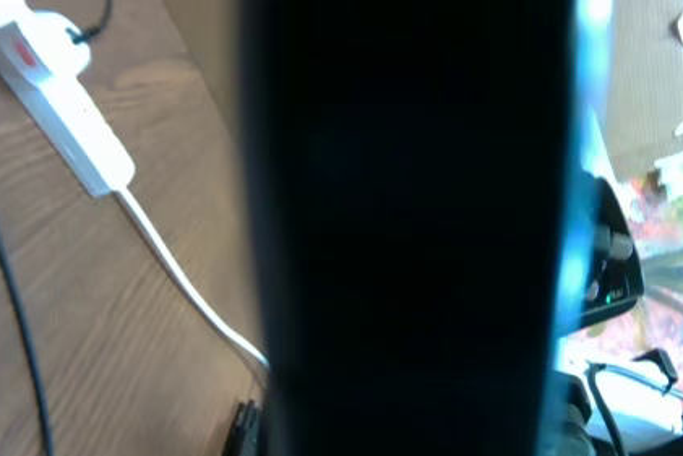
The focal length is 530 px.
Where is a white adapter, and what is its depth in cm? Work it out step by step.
Location: (25, 38)
Opposite edges: (25, 103), (90, 54)
Apparent size = sqrt((90 - 25)**2 + (103 - 54)**2) = 81 px
Real size ~ 6.8 cm
Distance = focal length * real size / apparent size = 530 * 6.8 / 81 = 44.5 cm
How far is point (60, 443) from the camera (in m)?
0.384
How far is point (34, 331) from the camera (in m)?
0.391
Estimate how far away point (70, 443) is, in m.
0.391
